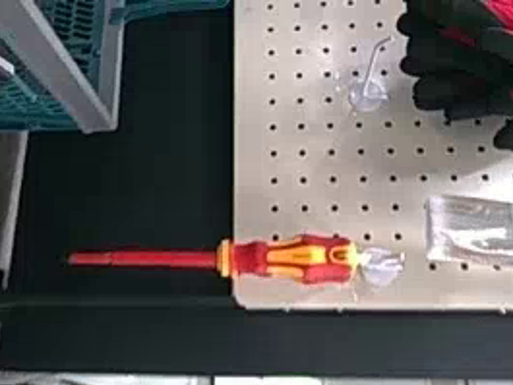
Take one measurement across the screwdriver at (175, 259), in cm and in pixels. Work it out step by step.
Real size ~ 21.3 cm
Opposite edges: (68, 259), (359, 259)
Size in pixels = 359 - 68 = 291 px
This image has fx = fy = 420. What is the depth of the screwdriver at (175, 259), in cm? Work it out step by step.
Distance from the camera = focal length * real size / size in pixels = 420 * 21.3 / 291 = 30.7 cm
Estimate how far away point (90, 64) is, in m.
0.422
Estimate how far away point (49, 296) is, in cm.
42.0
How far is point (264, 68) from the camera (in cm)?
44.6
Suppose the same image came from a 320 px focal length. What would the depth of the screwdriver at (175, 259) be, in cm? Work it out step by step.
Distance from the camera = focal length * real size / size in pixels = 320 * 21.3 / 291 = 23.4 cm
